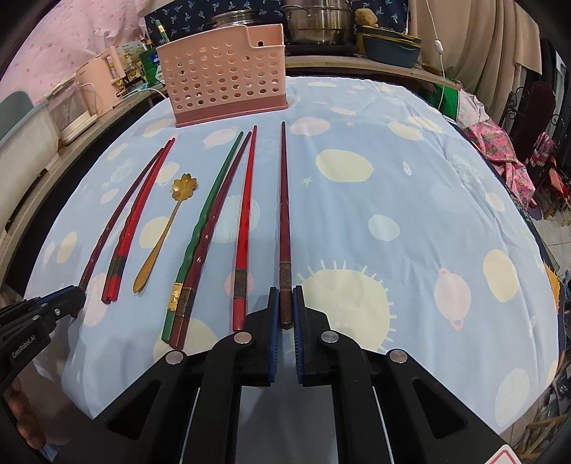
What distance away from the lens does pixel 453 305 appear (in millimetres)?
111

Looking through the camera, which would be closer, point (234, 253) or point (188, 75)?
point (234, 253)

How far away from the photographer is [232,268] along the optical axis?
14.0 centimetres

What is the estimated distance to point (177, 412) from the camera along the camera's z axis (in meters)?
0.04

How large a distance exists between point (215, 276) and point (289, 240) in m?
0.06

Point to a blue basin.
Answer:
[390, 49]

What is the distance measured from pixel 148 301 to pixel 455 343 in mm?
206

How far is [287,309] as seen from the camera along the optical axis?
11.9cm

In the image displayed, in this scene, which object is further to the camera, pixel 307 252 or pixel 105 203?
pixel 105 203

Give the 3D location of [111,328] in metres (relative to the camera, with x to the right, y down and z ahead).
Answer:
(-0.131, 0.066, 0.116)

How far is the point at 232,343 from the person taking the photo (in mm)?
67

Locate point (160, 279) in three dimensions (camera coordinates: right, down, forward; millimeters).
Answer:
(-91, 28, 138)

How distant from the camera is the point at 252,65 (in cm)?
23.4

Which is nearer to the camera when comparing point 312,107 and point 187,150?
point 187,150

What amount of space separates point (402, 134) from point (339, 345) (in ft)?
0.86

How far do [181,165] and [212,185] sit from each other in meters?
0.07

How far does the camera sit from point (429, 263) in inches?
5.10

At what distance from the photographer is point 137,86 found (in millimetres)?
619
